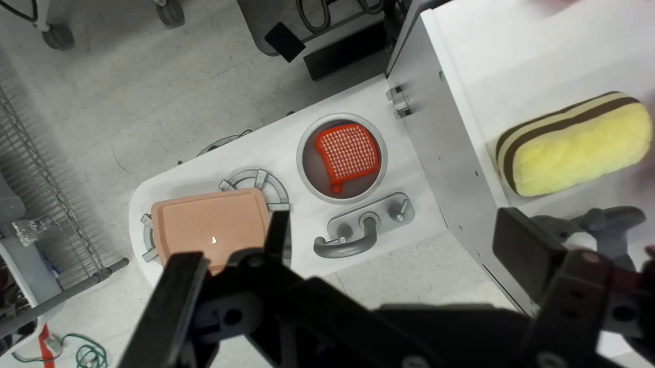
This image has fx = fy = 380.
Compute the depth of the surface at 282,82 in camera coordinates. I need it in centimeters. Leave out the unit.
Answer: 108
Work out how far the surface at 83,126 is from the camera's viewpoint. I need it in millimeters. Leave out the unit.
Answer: 1165
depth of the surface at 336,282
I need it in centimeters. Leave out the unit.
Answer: 119
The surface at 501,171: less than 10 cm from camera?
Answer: no
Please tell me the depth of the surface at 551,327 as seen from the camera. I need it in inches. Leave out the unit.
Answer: 3
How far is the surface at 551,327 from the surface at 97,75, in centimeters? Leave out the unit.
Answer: 134
